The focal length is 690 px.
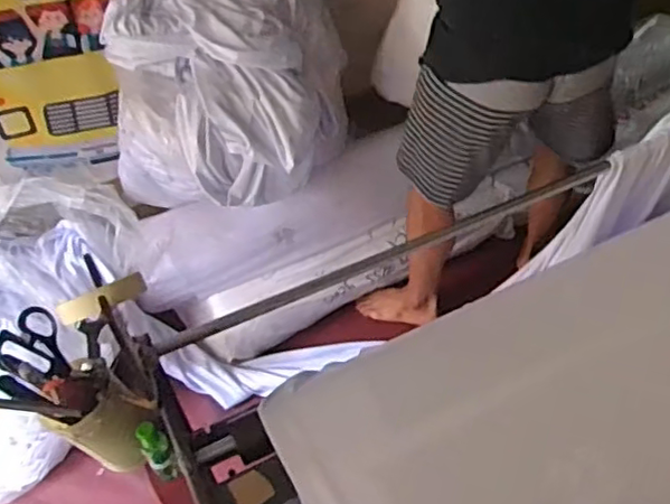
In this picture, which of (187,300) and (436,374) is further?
(187,300)

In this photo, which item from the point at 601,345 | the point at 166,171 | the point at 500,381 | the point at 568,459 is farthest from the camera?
the point at 166,171

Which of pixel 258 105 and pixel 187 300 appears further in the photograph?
pixel 187 300

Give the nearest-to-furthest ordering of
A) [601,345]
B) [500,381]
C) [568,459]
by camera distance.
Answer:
[568,459], [500,381], [601,345]

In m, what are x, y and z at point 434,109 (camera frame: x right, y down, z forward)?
(0.209, -0.295, 1.439)

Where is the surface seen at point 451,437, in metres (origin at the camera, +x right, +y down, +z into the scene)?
(0.140, 0.221, 0.813)

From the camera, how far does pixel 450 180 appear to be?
1505 millimetres

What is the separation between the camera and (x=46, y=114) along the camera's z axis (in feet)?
5.535

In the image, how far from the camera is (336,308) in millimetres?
1914

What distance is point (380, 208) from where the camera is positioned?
6.034 ft

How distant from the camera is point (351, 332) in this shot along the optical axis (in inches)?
76.92

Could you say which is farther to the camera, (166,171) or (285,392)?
(166,171)

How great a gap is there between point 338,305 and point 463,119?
27.32 inches

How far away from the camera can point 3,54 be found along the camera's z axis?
5.114 ft

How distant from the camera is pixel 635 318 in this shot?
1030mm

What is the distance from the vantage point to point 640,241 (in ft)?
3.746

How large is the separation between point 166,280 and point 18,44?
1.964ft

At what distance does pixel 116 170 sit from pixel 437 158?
33.18 inches

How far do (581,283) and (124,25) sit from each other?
3.396 feet

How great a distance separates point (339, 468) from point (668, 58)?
1.835m

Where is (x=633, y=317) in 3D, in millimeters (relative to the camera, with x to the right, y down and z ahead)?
(459, 101, 1032)

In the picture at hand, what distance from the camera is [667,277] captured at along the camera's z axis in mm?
1068

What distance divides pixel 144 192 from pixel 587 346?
116.6 centimetres
